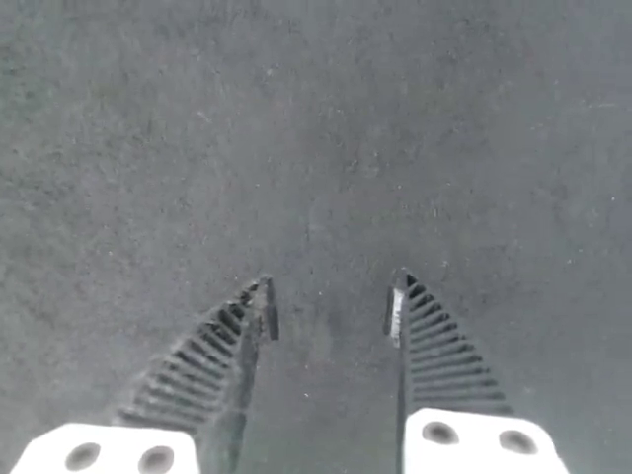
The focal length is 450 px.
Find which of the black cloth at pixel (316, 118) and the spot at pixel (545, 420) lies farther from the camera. spot at pixel (545, 420)
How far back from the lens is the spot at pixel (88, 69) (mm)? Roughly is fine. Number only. 153
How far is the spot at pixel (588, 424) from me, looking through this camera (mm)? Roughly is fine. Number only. 198
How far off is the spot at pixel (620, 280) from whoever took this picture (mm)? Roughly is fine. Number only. 189
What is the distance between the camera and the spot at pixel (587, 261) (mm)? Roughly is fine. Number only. 186
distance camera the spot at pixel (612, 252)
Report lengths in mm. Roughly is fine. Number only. 187
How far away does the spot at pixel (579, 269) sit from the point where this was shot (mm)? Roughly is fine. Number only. 186
